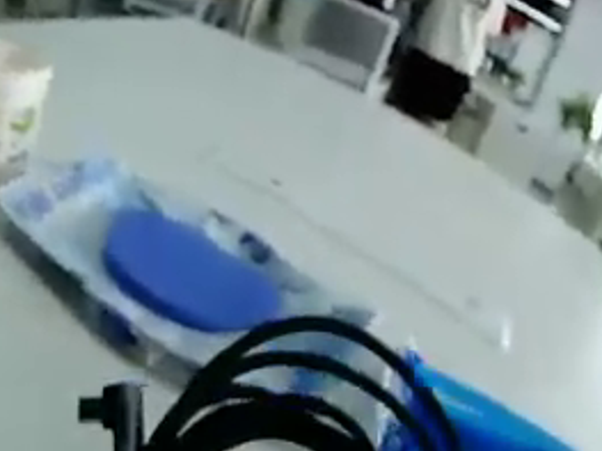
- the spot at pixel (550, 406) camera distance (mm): 317
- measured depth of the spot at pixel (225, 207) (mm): 349
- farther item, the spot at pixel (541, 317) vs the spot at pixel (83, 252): spot at pixel (541, 317)
